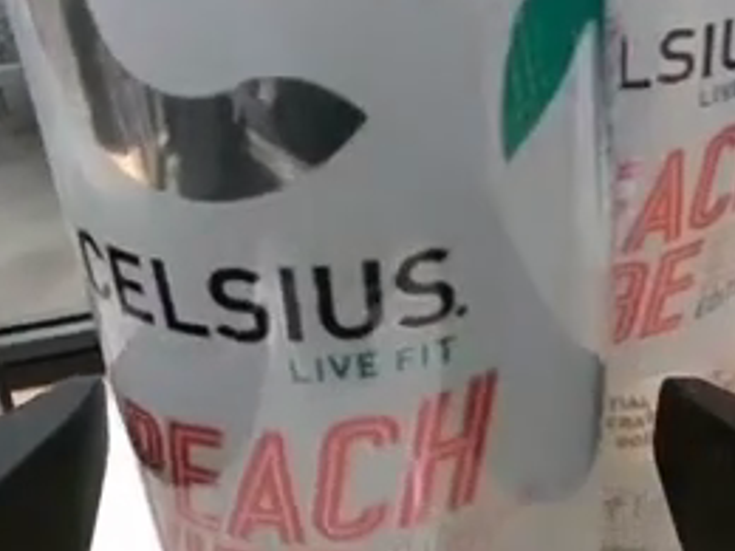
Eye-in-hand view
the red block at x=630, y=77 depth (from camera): No red block in this image.
